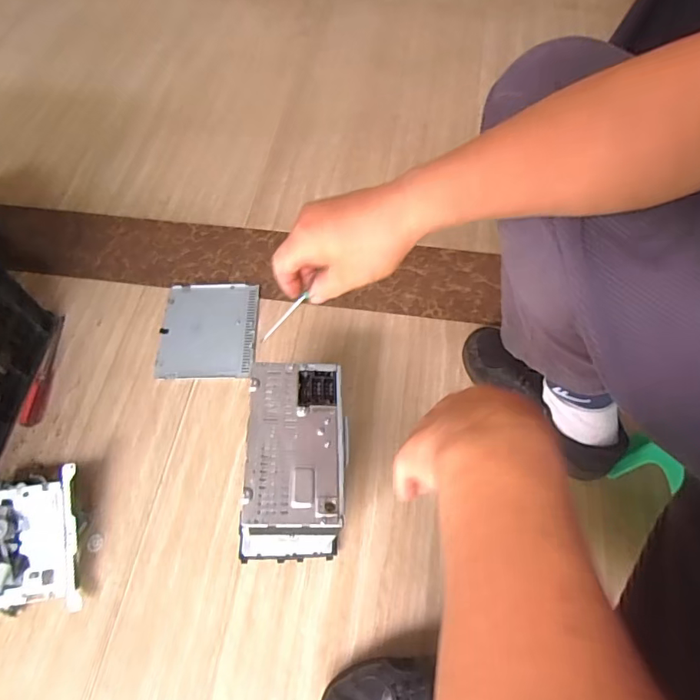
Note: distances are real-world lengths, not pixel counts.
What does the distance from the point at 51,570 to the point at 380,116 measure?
3.276 ft

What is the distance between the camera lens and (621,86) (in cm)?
31.5

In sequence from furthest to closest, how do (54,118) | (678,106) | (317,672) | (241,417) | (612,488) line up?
1. (54,118)
2. (241,417)
3. (612,488)
4. (317,672)
5. (678,106)

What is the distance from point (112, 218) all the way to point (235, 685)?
0.832 m

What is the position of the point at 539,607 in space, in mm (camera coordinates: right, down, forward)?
(65, 89, 169)

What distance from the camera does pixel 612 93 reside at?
317mm

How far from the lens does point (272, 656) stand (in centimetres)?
59.0

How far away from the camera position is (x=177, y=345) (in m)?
0.808

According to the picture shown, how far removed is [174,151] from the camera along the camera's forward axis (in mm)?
1056

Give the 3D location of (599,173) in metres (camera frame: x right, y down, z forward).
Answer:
(0.164, -0.116, 0.326)

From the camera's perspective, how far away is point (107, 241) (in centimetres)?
92.5

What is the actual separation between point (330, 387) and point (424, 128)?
27.82 inches

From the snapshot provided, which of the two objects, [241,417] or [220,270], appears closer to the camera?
[241,417]

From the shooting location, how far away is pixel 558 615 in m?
0.167

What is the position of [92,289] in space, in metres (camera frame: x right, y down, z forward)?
(-0.463, -0.109, 0.870)

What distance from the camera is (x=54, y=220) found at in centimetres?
98.0

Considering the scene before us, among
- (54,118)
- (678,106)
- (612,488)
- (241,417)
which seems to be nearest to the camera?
(678,106)

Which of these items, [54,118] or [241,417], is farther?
[54,118]

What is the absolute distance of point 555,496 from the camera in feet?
0.662

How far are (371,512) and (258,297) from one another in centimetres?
40.6

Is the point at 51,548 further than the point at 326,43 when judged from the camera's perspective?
No

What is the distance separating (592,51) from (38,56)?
4.520ft

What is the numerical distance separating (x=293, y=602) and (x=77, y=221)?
82.1 centimetres
